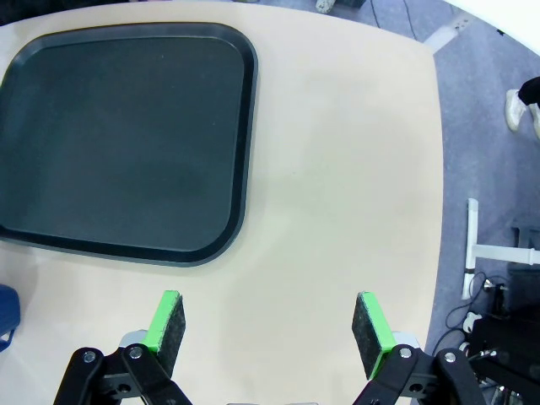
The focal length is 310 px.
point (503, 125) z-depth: 52.8 inches
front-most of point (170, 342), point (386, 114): point (170, 342)
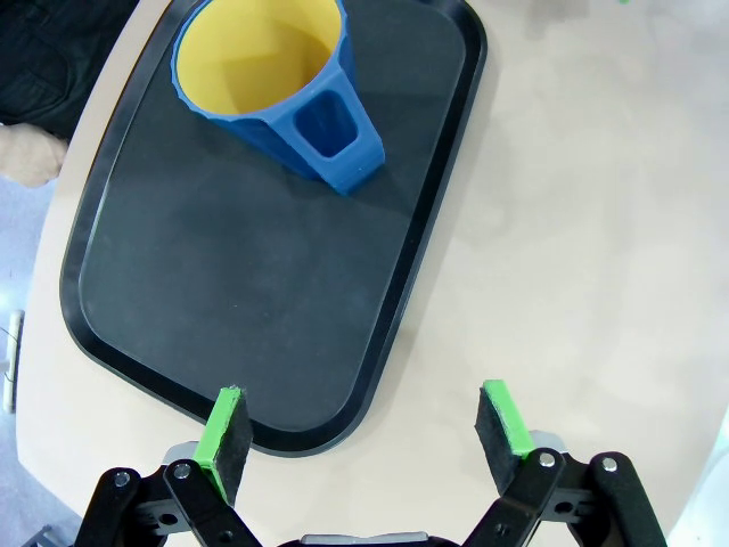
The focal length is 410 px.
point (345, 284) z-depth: 10.0 inches
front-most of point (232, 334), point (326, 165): point (326, 165)
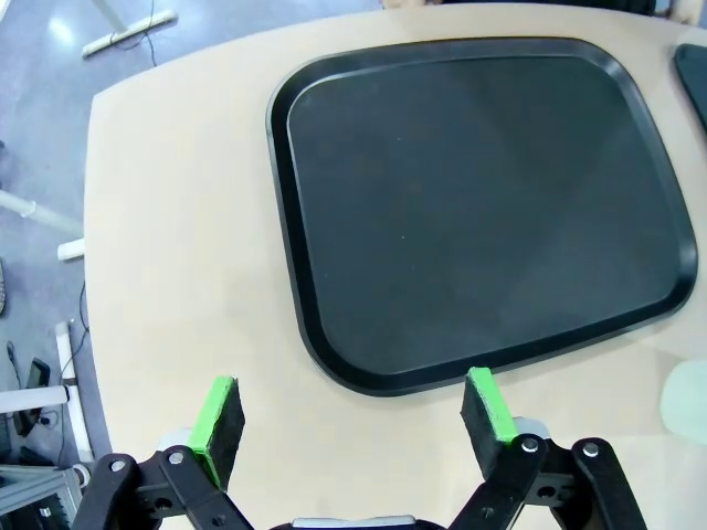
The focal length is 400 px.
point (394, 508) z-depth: 9.9 inches
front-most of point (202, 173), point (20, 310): point (202, 173)
